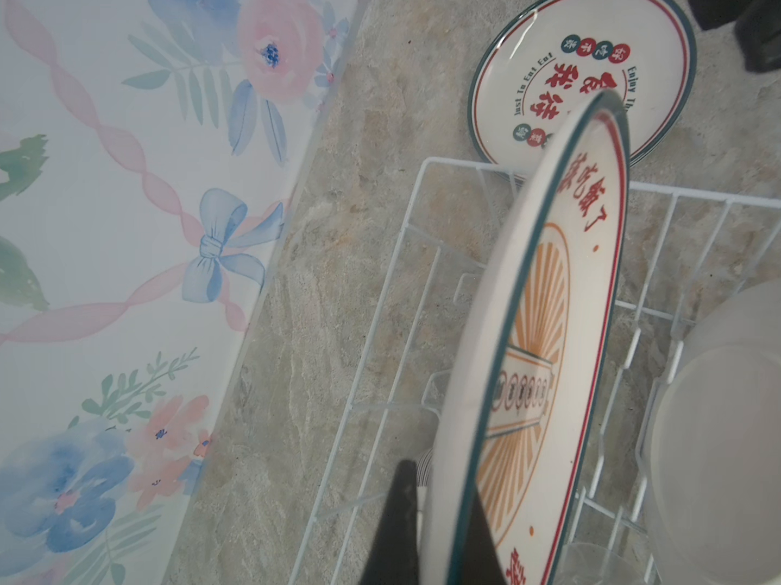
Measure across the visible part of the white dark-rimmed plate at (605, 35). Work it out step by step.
Physical size ≈ 19.7 cm
Opposite edges: (474, 78), (694, 68)
Size in the image = sqrt((694 - 474)^2 + (78 - 68)^2) = 220 px
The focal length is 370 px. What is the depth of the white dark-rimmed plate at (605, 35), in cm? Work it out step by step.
Distance = focal length * physical size / size in the image = 370 * 19.7 / 220 = 33.1 cm
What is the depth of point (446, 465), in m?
0.068
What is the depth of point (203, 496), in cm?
50.5
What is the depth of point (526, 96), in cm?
38.4
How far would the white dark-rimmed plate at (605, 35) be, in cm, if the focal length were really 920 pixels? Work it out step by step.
Distance = focal length * physical size / size in the image = 920 * 19.7 / 220 = 82.4 cm
